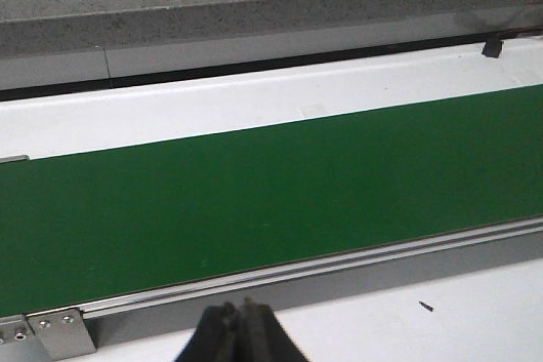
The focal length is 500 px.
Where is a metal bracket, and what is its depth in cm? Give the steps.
Position in the image: (61, 330)
Edges: (39, 339), (86, 329)
Size in pixels = sqrt((86 - 39)^2 + (339 - 329)^2) = 48 px
Actual size ≈ 3.3 cm
Distance = focal length * actual size / size in pixels = 500 * 3.3 / 48 = 34.4 cm
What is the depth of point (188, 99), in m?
0.59
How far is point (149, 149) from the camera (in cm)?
43.8
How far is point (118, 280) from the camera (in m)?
0.35
